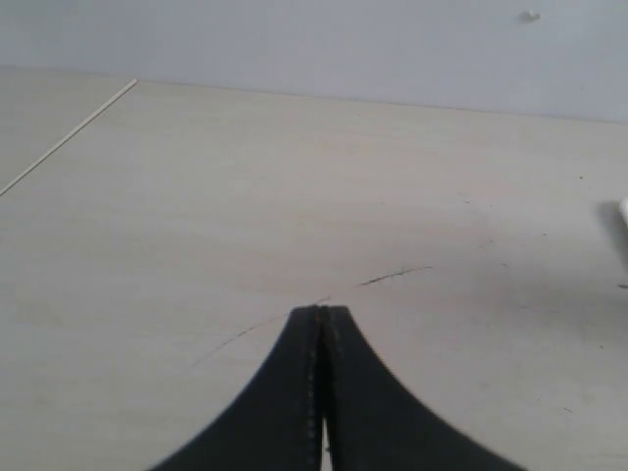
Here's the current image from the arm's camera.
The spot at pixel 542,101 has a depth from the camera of 0.648 meters.
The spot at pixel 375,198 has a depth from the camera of 0.478 meters.
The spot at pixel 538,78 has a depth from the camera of 0.631 meters.
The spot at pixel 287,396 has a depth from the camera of 0.078 meters.
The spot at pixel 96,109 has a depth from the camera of 0.631 meters.
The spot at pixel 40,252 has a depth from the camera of 0.398 meters.
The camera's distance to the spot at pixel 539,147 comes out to 0.578 meters.
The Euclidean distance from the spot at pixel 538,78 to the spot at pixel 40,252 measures 0.602 meters.
